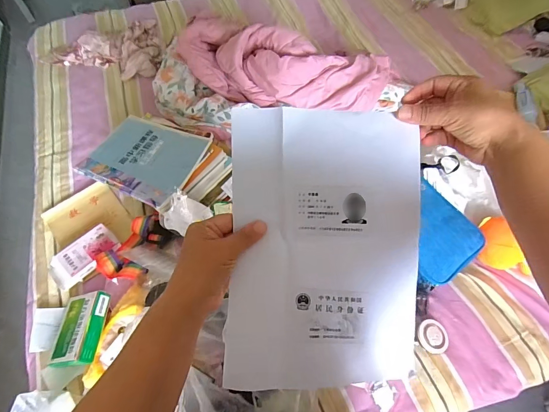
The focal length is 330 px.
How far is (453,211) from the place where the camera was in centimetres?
84.2

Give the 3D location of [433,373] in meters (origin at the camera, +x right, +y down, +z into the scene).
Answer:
(0.347, 0.367, 0.728)

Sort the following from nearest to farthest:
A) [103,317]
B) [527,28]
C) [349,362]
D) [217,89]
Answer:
1. [349,362]
2. [103,317]
3. [217,89]
4. [527,28]

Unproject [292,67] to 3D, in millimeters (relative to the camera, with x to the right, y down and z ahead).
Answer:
(55, -421, 1009)

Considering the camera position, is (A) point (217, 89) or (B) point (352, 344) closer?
(B) point (352, 344)

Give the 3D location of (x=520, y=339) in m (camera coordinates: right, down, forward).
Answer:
(0.568, 0.309, 0.768)

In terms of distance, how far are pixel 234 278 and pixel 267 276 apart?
3.5 cm

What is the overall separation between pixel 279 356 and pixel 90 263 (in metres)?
0.701

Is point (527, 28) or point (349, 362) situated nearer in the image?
point (349, 362)

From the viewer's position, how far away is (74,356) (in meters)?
0.699

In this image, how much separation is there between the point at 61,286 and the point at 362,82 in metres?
1.026

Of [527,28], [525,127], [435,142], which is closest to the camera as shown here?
[525,127]

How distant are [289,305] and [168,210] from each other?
0.510 metres

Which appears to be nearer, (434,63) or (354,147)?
(354,147)

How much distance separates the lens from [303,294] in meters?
0.351

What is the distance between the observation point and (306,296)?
35.0 cm

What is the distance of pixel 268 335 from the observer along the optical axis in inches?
13.58

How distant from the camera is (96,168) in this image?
0.846m

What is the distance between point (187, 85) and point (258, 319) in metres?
0.952

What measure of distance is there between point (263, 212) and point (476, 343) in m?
0.701

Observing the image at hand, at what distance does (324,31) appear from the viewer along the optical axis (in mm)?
1417

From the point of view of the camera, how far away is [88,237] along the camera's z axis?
90.5 centimetres

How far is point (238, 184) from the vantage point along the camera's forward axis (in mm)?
368
